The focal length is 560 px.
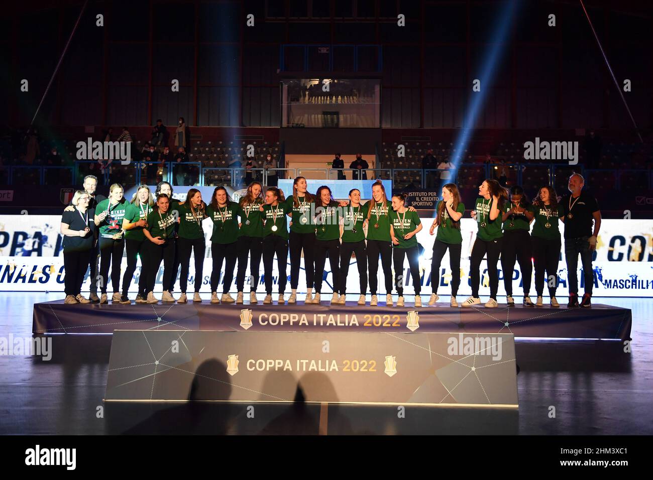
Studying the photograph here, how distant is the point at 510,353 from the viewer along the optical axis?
460cm

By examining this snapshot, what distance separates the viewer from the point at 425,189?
15641mm

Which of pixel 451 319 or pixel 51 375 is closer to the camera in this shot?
pixel 51 375

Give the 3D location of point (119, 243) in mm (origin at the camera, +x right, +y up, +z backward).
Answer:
(-2947, -54, -8008)

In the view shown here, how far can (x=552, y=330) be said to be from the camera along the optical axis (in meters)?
7.75

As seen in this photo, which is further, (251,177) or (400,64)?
(400,64)

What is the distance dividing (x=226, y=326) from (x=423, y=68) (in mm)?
18073

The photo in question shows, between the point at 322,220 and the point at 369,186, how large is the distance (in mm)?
7324

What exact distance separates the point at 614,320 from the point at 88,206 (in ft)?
24.7

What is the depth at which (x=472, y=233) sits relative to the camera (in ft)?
41.1

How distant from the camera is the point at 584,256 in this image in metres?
7.96

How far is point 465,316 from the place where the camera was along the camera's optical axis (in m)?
7.67

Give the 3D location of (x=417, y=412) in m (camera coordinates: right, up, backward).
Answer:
(0.73, -1.39, -4.54)

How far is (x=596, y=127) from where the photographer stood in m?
22.5

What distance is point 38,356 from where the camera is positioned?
684 cm

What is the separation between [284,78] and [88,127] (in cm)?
937

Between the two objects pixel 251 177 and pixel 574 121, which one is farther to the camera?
pixel 574 121

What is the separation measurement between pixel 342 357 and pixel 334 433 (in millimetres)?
778

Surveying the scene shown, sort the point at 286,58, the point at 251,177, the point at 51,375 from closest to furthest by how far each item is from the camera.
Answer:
the point at 51,375
the point at 251,177
the point at 286,58

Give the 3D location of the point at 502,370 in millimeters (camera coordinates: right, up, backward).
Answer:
(1446, -1074, -4637)

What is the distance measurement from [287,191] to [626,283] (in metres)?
8.48

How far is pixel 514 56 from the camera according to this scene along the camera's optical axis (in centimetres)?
2273

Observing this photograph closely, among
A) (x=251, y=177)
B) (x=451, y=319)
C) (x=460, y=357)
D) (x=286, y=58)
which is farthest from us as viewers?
(x=286, y=58)
